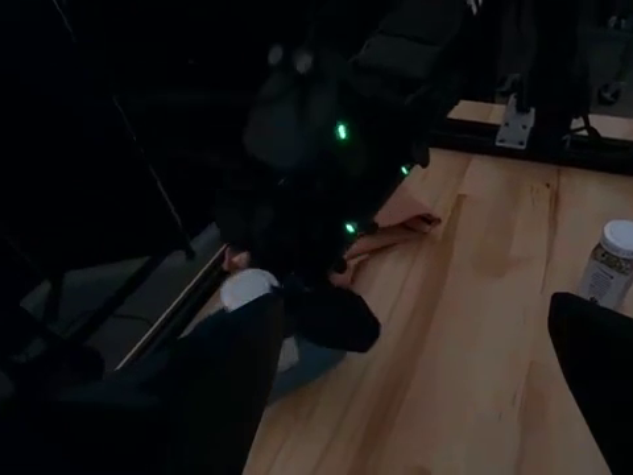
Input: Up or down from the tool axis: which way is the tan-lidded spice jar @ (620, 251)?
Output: Shift down.
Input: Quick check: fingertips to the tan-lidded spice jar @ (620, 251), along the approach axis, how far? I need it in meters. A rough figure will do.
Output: 0.29 meters forward.
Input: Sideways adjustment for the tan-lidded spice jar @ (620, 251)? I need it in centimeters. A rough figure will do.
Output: Just about 22 centimeters to the right.
